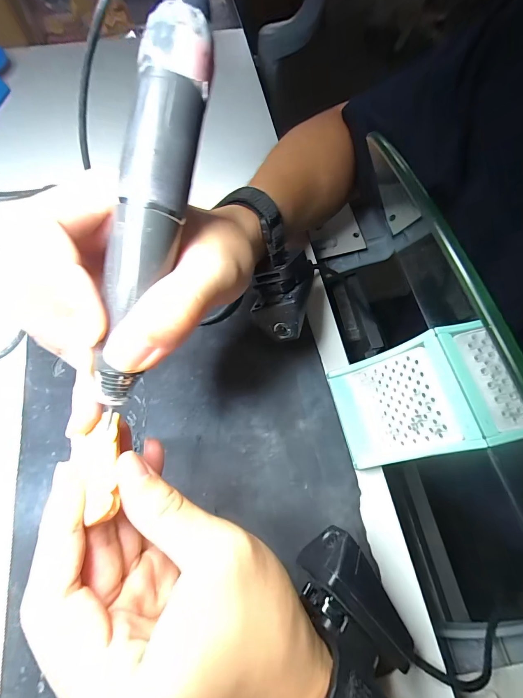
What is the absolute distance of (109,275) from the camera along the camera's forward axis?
11.5 cm

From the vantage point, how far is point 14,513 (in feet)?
0.766

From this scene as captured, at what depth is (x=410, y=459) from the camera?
0.753 ft

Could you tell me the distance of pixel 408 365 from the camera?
236 mm

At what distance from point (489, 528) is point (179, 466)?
32.0 cm

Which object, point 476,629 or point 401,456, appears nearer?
point 401,456

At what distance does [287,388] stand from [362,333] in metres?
0.187

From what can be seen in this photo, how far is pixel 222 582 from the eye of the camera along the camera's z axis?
13.0cm

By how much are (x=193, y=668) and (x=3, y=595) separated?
184 mm

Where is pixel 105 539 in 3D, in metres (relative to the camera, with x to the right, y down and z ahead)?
(-0.064, 0.078, 0.139)

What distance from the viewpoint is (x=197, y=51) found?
111mm

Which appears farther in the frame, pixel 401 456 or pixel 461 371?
pixel 401 456

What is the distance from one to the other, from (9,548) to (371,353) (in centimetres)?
36.8

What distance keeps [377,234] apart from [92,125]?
1.686ft

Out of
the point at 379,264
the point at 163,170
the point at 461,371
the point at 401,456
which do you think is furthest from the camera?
the point at 379,264

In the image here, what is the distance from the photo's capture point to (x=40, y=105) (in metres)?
0.437

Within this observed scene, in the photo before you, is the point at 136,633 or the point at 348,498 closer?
the point at 136,633

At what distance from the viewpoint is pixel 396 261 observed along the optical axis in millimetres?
395

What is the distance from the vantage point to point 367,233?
1.375ft

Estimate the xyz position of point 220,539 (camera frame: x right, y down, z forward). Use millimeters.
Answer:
(-17, 77, 138)

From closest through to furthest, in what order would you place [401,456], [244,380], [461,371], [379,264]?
1. [461,371]
2. [401,456]
3. [244,380]
4. [379,264]

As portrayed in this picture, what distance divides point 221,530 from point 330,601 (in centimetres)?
8.5

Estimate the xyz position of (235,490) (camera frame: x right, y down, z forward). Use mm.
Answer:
(-18, 101, 243)
